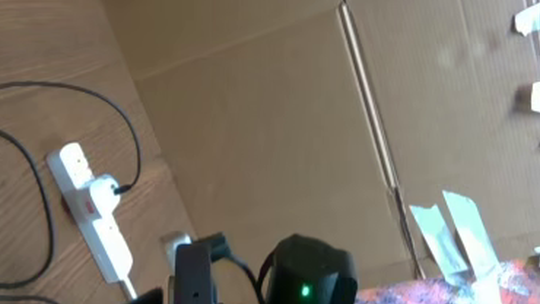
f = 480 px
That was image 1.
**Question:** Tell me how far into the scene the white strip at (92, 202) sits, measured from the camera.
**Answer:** Looks like 59.7 cm.

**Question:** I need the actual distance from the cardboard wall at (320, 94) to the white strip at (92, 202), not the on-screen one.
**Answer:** Around 51.6 cm, point to point.

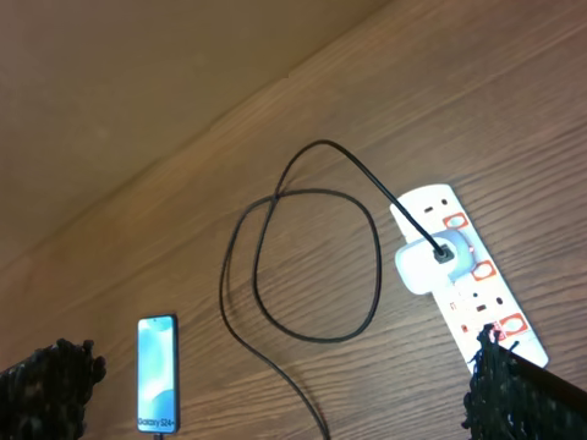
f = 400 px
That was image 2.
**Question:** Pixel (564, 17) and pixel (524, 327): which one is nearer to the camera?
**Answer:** Pixel (524, 327) is closest.

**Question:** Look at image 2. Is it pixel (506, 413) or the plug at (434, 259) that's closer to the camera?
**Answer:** Pixel (506, 413).

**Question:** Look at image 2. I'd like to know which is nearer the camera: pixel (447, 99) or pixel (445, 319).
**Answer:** It looks like pixel (445, 319) is nearer.

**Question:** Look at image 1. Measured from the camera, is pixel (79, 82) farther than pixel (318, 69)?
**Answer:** no

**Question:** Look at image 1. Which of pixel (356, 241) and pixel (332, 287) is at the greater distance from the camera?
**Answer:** Pixel (356, 241) is deeper.

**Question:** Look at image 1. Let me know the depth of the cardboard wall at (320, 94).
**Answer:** It's 95.4 cm away.

